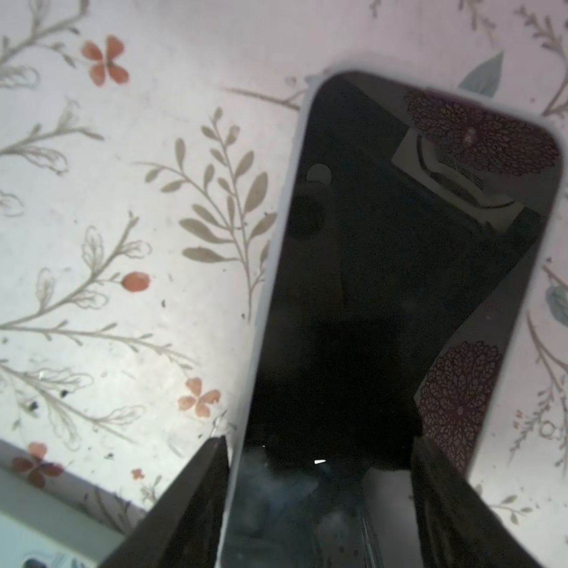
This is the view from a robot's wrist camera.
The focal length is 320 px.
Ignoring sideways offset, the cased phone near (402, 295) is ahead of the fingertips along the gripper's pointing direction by 25 mm.
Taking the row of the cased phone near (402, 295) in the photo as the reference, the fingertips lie below it.
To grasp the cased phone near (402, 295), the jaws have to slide right.
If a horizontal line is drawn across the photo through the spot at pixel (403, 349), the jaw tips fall below it.
